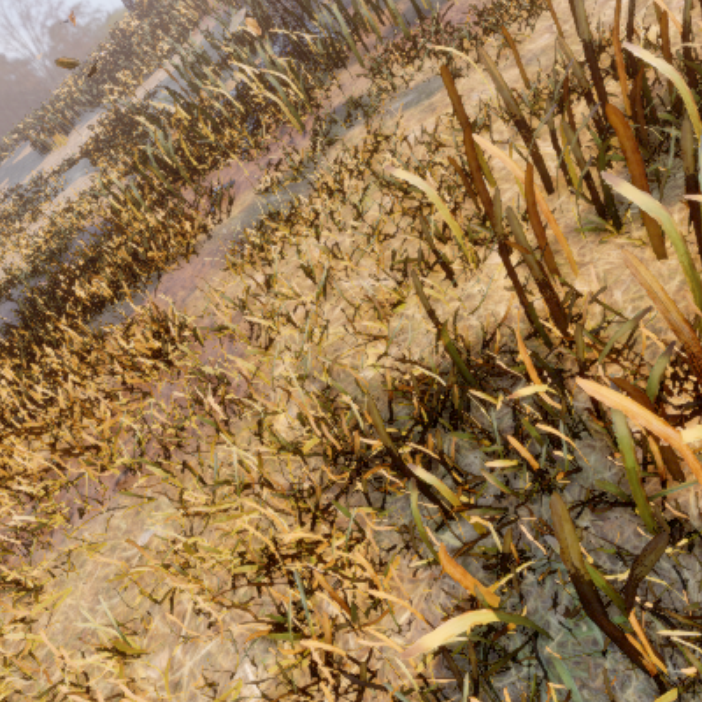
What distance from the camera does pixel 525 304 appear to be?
128 inches

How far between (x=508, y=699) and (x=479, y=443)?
1364mm

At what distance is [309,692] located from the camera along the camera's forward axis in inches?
114

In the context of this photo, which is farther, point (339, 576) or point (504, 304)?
point (504, 304)

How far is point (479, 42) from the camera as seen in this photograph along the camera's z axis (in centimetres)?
746

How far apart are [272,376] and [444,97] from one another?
3.92 meters

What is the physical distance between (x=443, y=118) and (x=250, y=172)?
369 cm

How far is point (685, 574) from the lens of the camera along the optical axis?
2203 millimetres

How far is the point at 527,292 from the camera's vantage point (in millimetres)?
3571

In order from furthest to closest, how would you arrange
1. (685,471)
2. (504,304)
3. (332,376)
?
1. (332,376)
2. (504,304)
3. (685,471)

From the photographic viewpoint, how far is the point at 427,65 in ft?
26.3

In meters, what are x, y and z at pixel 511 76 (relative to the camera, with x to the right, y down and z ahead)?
(1.83, -3.09, 6.33)

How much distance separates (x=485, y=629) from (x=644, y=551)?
1.39m

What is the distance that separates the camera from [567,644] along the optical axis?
2.31m

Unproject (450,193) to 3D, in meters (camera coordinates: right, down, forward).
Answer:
(0.91, -1.42, 5.09)

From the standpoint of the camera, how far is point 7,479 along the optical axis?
19.6 feet

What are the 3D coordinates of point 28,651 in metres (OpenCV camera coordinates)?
(-2.41, 2.27, 4.32)

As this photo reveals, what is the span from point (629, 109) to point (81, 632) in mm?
5746

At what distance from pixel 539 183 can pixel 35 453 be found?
218 inches

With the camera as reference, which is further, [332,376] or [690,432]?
[332,376]

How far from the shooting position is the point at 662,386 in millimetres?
2507

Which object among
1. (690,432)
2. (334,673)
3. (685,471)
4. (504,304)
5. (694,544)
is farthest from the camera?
(504,304)

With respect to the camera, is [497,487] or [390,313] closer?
[497,487]
